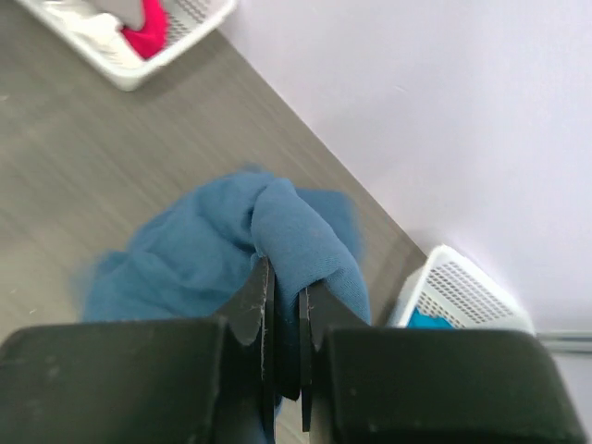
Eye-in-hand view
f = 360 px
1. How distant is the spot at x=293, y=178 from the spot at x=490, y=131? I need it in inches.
approximately 12.8 inches
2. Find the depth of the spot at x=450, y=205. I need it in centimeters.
approximately 61.8 centimeters
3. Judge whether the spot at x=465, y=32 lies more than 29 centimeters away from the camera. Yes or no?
yes
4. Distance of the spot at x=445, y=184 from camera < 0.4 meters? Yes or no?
no
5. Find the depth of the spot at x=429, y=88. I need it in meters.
approximately 0.502 meters
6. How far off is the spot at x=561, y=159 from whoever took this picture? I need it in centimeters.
approximately 45.2 centimeters
